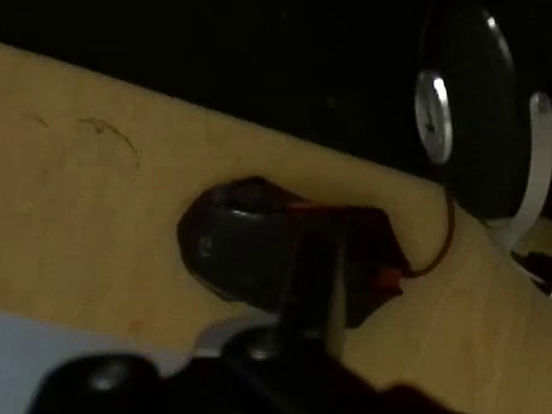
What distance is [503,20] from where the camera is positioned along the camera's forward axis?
368mm

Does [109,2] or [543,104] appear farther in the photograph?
[109,2]

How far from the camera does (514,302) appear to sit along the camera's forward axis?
48.0 cm

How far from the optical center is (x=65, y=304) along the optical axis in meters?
0.49

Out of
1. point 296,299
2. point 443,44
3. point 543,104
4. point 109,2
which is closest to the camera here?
point 296,299

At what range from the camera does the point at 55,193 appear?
1.543 feet

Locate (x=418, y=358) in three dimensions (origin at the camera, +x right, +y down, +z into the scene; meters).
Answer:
(0.080, 0.085, 0.490)

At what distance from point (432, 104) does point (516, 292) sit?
5.63 inches

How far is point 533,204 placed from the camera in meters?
0.36

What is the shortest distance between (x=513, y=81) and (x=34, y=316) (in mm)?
281

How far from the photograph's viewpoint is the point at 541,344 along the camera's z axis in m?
0.49

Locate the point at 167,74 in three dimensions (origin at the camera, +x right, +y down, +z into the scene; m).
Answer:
(-0.053, -0.066, 0.450)

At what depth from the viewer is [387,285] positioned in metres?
0.46

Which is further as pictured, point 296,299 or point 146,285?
point 146,285

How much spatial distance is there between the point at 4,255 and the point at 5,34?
0.11 metres

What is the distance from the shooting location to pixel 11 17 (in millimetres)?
447

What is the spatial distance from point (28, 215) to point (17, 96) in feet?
0.20

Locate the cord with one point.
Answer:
(449, 235)
